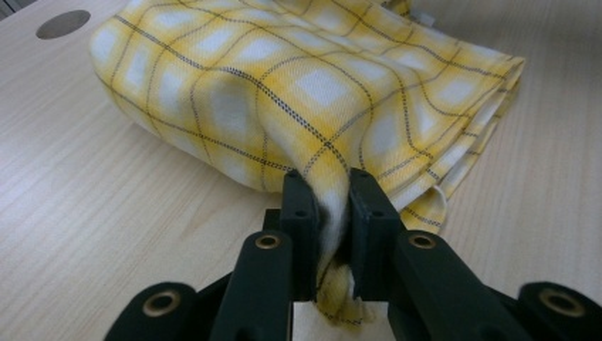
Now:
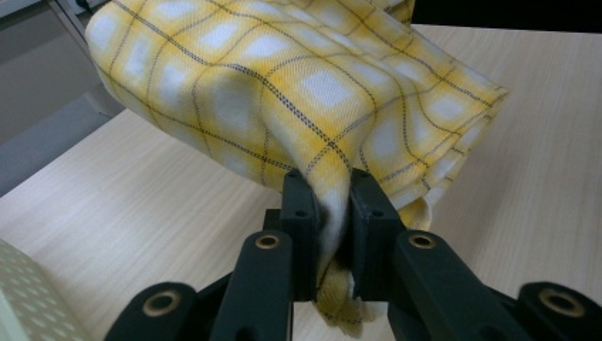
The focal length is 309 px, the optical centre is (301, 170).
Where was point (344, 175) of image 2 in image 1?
moved
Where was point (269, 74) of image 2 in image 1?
moved
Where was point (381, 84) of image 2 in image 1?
moved
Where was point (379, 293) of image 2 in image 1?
on the gripper
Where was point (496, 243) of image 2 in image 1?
[472, 196]
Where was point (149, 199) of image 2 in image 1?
out of view
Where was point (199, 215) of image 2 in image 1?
[56, 171]
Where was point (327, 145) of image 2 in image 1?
moved
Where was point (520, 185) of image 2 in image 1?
[503, 117]
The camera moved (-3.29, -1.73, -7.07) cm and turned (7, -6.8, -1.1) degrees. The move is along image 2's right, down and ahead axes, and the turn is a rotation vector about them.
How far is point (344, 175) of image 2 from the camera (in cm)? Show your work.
Same point in image 1: it moved, so can't triangulate
Depth ≈ 8.6 cm
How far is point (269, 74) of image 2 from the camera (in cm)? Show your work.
Same point in image 1: it moved, so can't triangulate
Depth ≈ 8.9 cm
